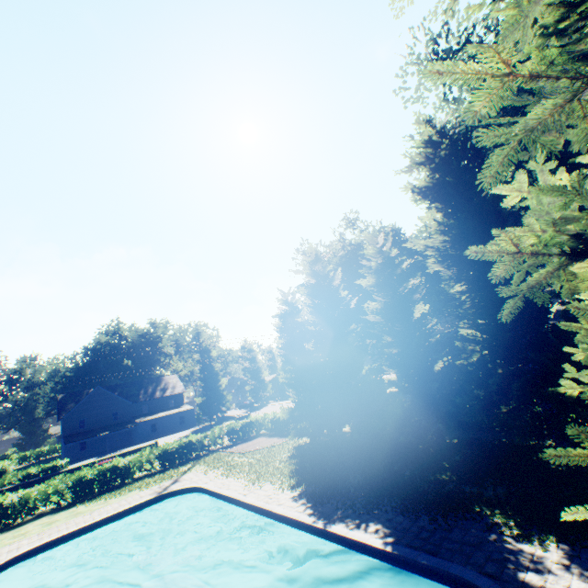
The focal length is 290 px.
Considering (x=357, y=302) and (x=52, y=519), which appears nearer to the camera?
(x=52, y=519)

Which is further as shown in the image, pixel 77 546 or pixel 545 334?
pixel 77 546

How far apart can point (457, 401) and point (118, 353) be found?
7743 cm

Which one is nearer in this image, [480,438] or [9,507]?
[480,438]

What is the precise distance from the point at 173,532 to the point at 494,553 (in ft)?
59.6

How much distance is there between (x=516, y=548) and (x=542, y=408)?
24.3 ft

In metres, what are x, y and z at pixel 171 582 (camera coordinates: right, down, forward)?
(-5.82, 13.68, 13.96)

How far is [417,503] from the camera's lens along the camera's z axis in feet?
33.7

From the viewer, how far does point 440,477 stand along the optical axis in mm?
11648

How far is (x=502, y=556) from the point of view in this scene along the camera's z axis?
7.00 metres

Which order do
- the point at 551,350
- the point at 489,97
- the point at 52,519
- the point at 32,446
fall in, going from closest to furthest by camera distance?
the point at 489,97 < the point at 551,350 < the point at 52,519 < the point at 32,446

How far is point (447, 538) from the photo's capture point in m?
8.05

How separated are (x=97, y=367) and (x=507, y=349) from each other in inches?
3121

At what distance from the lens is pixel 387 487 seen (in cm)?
1192

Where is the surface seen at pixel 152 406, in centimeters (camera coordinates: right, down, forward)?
(-2809, 2227, 5819)

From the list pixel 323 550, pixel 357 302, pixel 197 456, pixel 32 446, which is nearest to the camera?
pixel 323 550

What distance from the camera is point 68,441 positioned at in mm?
45969

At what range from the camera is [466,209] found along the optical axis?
516 inches

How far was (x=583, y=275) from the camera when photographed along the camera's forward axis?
4148mm

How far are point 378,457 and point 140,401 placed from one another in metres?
55.2

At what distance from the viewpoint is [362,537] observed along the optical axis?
8.92 meters

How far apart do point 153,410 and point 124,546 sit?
46330 millimetres

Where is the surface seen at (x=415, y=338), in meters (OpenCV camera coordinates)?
(6.38, 2.34, 15.41)
